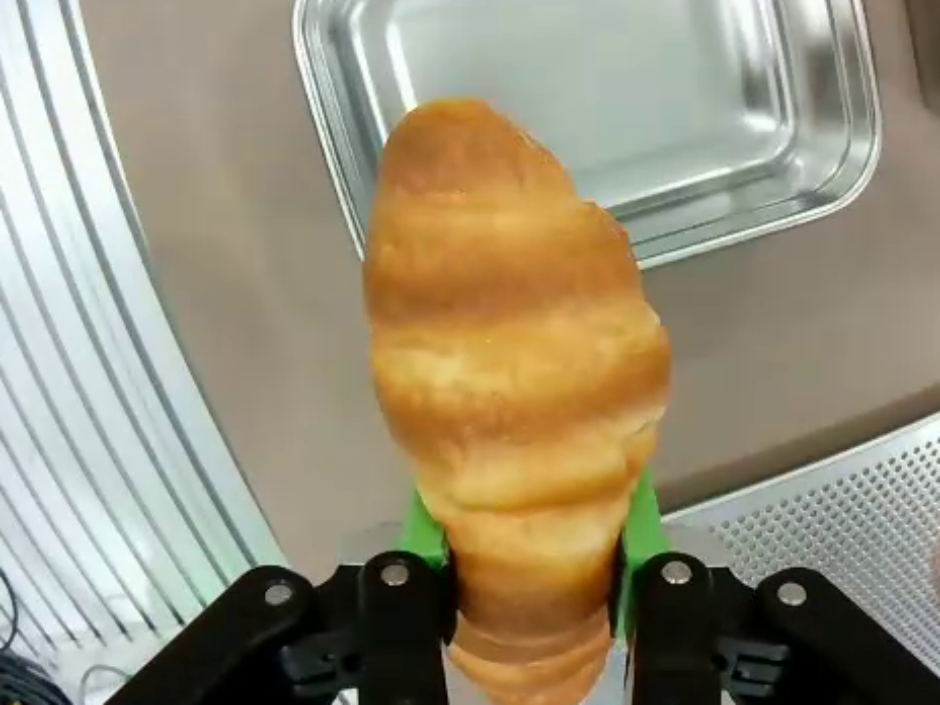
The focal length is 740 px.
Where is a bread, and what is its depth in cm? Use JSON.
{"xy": [515, 385], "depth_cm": 10.3}
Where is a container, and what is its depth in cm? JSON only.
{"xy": [693, 41], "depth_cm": 27.3}
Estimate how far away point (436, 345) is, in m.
0.104
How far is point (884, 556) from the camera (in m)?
0.372
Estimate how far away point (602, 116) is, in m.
0.277
